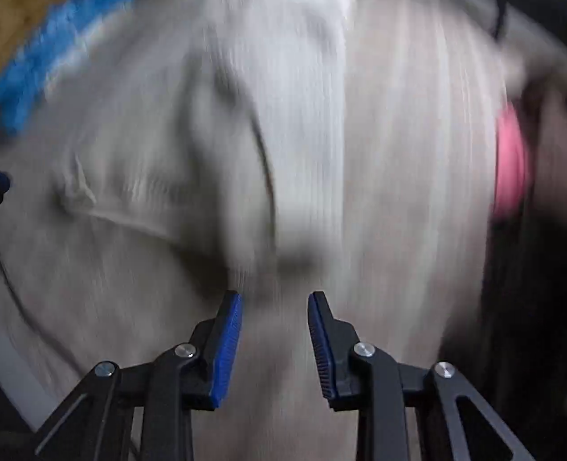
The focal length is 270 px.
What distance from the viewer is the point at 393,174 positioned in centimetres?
17.5

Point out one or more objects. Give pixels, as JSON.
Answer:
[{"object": "cardboard box", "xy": [6, 20]}]

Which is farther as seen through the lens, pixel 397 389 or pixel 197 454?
pixel 197 454

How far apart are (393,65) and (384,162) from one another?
119mm

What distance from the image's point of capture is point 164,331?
0.153 meters

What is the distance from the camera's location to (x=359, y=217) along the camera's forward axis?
0.547 ft

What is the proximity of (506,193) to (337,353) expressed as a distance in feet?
0.608

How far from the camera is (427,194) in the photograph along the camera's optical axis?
16.7 centimetres

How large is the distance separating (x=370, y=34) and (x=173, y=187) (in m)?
0.256

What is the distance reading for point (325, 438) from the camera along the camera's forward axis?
0.410 feet

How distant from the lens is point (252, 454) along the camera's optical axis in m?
0.125

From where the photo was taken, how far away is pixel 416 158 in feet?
0.583

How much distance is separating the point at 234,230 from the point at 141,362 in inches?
4.27

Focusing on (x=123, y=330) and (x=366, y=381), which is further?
(x=123, y=330)

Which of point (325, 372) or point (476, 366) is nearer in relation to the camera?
point (325, 372)

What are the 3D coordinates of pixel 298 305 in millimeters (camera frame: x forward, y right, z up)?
(154, 9, -43)

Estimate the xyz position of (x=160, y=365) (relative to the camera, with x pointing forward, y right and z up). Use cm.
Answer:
(6.7, -3.5, -3.9)

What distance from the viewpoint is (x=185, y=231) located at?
0.562 ft
